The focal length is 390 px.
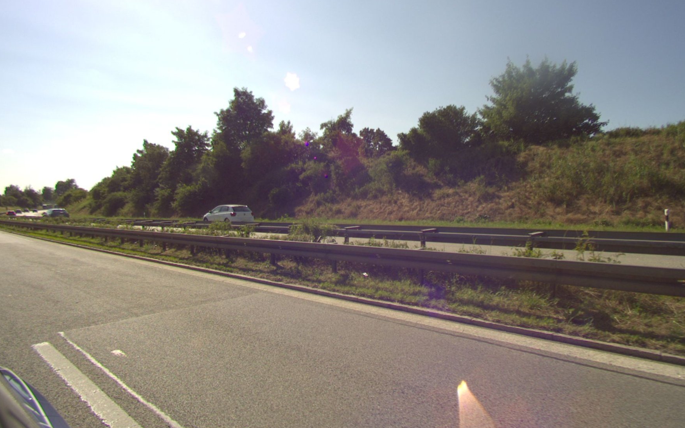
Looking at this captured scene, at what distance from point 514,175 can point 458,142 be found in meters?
6.35

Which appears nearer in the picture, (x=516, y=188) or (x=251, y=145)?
(x=516, y=188)

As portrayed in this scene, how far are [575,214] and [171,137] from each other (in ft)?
190

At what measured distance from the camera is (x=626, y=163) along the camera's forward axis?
2253 centimetres

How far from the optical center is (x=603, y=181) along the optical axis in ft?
71.2

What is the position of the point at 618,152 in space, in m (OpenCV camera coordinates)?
(16.78, -3.65, 23.65)

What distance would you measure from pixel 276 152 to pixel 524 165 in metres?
27.3

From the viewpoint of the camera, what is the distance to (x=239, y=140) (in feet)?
167

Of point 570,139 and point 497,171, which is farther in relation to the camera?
point 570,139

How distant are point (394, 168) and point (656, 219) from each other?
58.8 feet

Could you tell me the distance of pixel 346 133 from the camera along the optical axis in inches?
1833

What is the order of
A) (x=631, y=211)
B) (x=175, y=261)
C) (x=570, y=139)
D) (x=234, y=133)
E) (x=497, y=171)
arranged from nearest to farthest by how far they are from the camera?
1. (x=175, y=261)
2. (x=631, y=211)
3. (x=497, y=171)
4. (x=570, y=139)
5. (x=234, y=133)

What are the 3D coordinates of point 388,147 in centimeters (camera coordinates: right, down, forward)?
(477, -663, 4000)

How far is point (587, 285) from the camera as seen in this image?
4.62m

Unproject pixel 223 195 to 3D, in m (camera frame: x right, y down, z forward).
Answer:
(-14.31, -2.21, 47.01)

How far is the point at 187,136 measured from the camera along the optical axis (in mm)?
61466

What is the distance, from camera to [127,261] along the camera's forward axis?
1223 centimetres

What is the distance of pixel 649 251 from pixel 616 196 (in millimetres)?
18435

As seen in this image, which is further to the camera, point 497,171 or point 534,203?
point 497,171

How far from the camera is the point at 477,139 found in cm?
3251

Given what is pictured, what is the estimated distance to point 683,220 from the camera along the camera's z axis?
17993 mm

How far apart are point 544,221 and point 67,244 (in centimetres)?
2425

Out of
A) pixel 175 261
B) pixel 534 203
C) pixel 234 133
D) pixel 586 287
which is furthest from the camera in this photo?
pixel 234 133
